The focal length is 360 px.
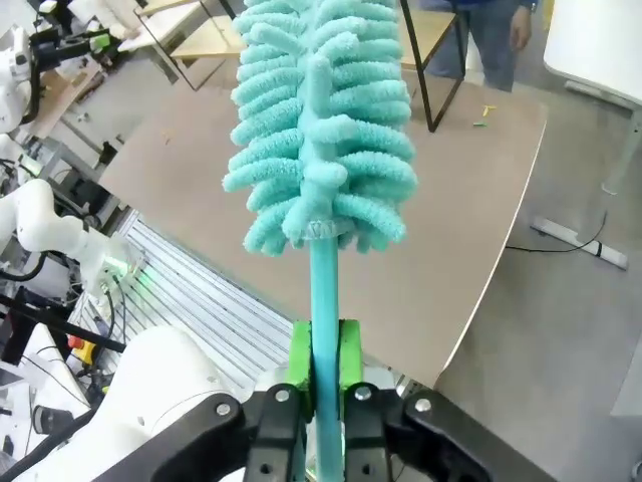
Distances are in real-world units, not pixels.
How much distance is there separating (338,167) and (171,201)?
0.884 metres

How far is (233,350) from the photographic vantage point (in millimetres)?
791

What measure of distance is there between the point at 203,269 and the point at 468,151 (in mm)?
716

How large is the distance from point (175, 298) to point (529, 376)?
1275mm

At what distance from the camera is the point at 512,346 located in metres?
1.254

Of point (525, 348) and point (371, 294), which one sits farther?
point (525, 348)

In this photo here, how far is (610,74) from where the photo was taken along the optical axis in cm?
63.9

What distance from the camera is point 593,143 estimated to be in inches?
58.37

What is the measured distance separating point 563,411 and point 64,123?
128.03 inches

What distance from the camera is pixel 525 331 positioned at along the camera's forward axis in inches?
49.54

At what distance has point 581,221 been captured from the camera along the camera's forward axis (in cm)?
135.3

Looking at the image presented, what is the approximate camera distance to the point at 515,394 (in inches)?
46.00

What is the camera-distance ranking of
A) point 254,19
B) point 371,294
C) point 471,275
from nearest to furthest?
1. point 254,19
2. point 471,275
3. point 371,294

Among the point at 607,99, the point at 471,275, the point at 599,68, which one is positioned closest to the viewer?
the point at 471,275

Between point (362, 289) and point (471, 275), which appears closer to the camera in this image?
point (471, 275)

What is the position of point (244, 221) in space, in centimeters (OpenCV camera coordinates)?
(-16.6, -5.7, 76.8)

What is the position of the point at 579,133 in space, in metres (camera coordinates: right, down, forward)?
(1.393, -0.619, 1.539)

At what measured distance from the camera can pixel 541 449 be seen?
3.381 feet

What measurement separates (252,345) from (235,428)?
725mm

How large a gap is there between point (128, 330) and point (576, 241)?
174.0cm

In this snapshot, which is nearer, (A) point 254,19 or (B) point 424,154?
(A) point 254,19

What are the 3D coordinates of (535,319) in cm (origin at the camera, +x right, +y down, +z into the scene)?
(86.0, 28.9, 126.5)

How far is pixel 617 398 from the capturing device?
98.3cm
